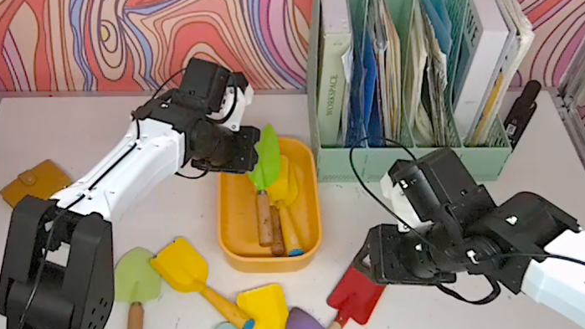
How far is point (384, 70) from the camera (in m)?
0.983
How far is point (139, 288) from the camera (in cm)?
95.8
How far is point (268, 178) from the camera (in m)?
0.977
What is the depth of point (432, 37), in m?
0.997
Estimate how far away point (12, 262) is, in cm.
55.8
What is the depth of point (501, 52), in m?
0.972
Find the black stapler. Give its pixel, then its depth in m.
(524, 107), 1.171 m
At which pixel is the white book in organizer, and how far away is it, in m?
(497, 60), 0.986 m
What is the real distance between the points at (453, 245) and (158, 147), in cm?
31.9
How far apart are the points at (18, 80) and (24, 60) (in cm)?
5.8
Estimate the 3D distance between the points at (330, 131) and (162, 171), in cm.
48.1
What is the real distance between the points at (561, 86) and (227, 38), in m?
0.693
